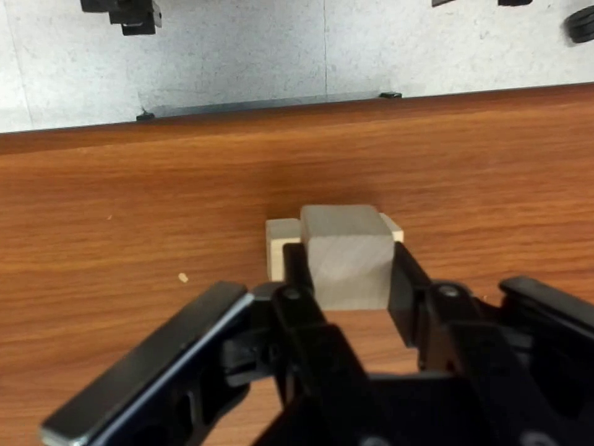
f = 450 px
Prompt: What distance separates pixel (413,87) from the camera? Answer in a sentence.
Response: Pixel (413,87) sits 101.4 centimetres from the camera.

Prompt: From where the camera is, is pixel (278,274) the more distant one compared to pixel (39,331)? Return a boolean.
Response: false

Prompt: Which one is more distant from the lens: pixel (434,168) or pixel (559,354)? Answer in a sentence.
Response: Of the pair pixel (434,168) and pixel (559,354), the one farther out is pixel (434,168).

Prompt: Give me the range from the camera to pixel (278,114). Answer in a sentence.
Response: The depth at pixel (278,114) is 22.2 centimetres.

